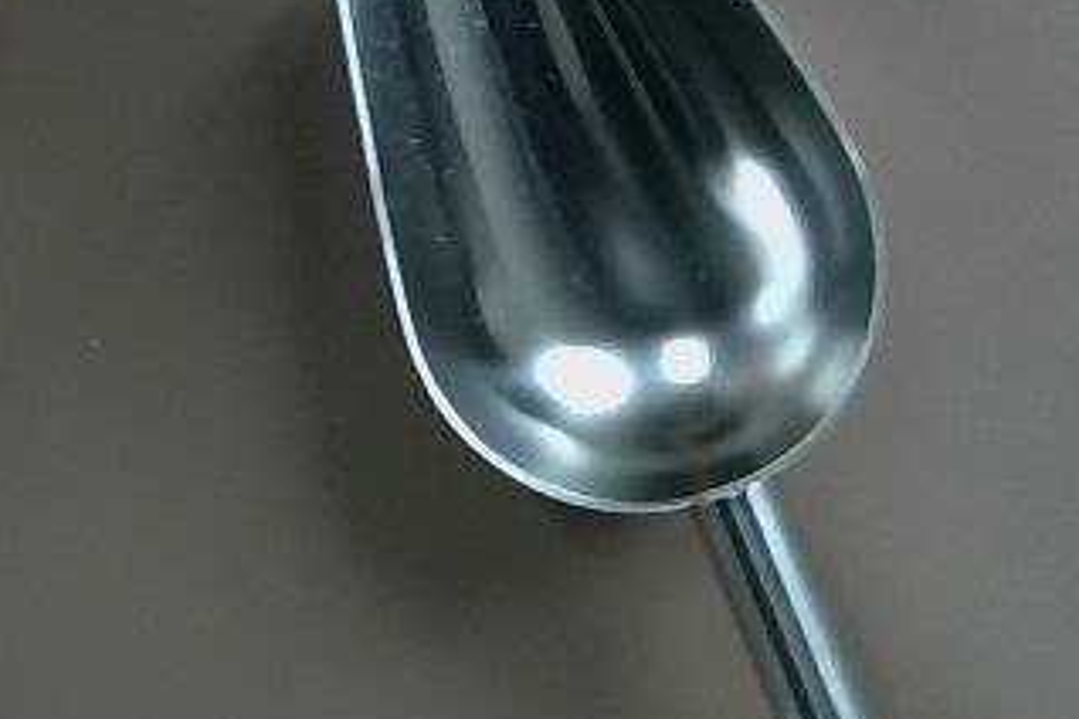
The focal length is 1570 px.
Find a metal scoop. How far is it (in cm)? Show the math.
Position in the image: (619, 195)
Opposite edges: (470, 441), (867, 349)
Size in pixels = √((867 - 470)² + (441 - 349)²) = 408 px
Physical size ≈ 8.0 cm
Distance = focal length · physical size / size in pixels = 1570 · 8.0 / 408 = 30.8 cm
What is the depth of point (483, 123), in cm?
32.5
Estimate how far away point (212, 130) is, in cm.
36.0
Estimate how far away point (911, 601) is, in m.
0.35
